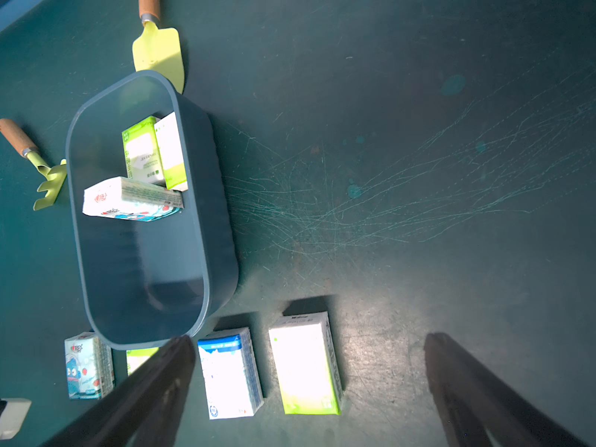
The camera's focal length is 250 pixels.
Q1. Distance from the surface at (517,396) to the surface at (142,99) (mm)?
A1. 349 mm

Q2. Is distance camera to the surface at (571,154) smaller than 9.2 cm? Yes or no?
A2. No

